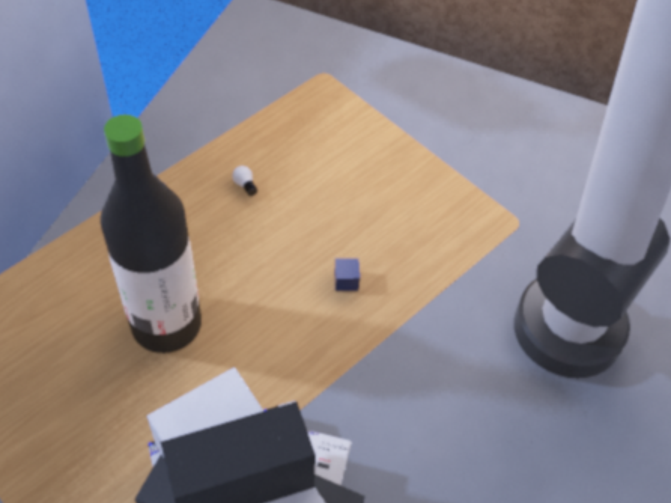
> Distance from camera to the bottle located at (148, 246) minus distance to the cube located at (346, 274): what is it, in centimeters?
about -18.7 cm
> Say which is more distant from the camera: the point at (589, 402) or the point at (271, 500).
the point at (589, 402)
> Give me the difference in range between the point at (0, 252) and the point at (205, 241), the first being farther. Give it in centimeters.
about 47.4 cm
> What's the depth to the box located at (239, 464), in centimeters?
about 60.6 cm
